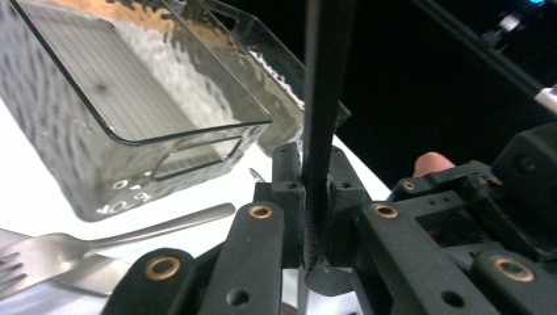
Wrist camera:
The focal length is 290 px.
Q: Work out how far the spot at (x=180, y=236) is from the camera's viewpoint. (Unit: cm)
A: 21.4 centimeters
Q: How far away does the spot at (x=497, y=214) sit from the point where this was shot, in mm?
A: 134 millimeters
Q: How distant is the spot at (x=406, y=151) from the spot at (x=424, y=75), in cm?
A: 27.8 centimeters
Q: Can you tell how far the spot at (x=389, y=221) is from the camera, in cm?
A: 6.8 centimeters
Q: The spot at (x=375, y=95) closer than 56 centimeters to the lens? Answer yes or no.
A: No
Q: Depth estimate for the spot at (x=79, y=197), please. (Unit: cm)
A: 17.7 centimeters
